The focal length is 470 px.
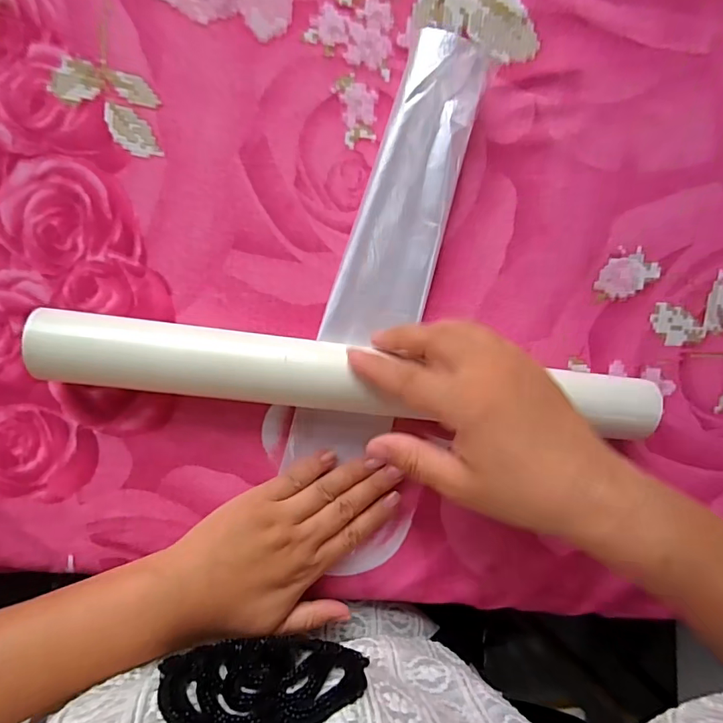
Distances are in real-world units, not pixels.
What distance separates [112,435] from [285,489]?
11.0 cm

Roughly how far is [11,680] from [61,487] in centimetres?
10.8

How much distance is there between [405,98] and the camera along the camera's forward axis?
0.293 metres

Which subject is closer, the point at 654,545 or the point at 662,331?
the point at 654,545

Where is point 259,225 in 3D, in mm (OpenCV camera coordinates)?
(-62, -79, 300)

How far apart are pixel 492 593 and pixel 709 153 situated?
1.070 ft

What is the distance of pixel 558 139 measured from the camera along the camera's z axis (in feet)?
1.056

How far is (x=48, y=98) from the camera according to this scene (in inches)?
11.43

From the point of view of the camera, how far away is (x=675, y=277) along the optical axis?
327mm

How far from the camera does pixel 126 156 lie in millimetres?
295

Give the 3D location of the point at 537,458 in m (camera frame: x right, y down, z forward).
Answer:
(0.077, 0.044, 0.203)

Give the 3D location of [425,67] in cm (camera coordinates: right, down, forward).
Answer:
(3.5, -16.1, 29.2)

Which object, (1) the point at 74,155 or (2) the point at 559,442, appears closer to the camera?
(2) the point at 559,442

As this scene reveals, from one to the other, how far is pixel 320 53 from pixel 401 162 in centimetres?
8.2

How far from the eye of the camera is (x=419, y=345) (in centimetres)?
25.2

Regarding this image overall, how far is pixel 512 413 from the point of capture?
211mm

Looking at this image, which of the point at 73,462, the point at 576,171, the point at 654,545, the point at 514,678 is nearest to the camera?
the point at 654,545

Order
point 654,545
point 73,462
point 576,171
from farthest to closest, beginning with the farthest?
point 576,171, point 73,462, point 654,545

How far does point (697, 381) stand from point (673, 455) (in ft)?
0.176

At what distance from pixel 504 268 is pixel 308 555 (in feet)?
0.723

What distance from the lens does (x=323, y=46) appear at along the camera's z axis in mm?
310

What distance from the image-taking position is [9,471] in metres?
0.277
